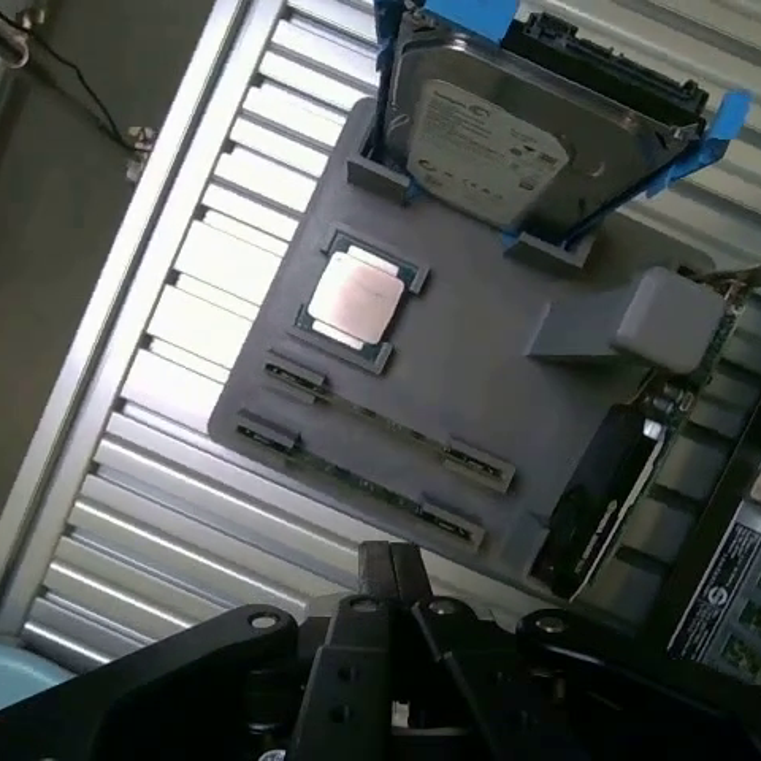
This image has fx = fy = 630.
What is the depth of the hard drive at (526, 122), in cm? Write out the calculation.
True span ≈ 9.6 cm
Edges: (395, 60), (643, 178)
Span in the image = √((643 − 395)² + (178 − 60)²) = 275 px
Depth = focal length × true span / span in the image = 630 × 9.6 / 275 = 22.0 cm
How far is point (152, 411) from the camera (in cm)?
36.0
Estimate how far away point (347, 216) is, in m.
0.34
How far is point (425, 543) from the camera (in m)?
0.35
